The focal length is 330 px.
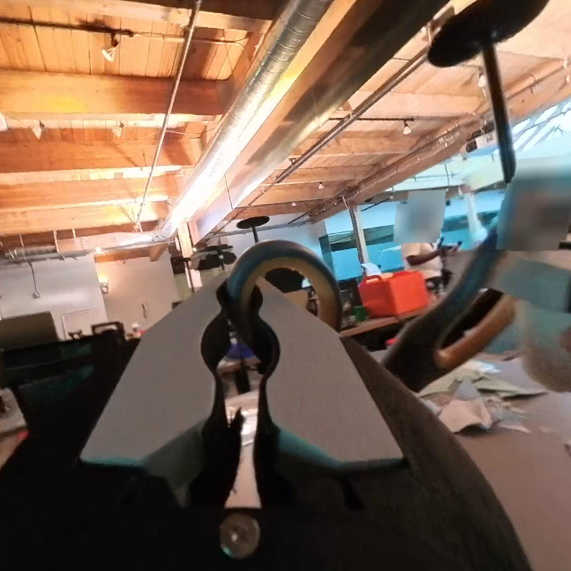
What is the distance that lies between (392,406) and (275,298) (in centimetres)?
5.2

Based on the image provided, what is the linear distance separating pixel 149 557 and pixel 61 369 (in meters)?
1.38

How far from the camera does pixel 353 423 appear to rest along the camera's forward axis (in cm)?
7.2

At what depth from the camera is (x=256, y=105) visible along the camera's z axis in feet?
9.93

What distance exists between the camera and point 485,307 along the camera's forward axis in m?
0.18

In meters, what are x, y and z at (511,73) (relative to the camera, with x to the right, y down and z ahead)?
(3.132, -2.951, 5.445)

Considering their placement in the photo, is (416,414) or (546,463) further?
(546,463)

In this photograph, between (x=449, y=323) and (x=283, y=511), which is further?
(x=449, y=323)

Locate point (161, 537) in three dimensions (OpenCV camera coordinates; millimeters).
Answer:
(-19, 38, 45)

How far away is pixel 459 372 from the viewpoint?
0.64 m

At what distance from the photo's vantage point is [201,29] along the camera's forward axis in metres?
3.04

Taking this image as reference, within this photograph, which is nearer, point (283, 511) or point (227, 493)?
point (283, 511)

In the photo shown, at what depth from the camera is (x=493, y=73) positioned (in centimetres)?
152.8

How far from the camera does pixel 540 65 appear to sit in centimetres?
536.9

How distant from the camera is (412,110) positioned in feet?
17.47

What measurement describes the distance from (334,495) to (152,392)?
0.146ft

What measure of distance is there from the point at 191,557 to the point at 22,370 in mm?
1439

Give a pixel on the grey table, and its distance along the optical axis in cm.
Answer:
(553, 512), 28.2 cm
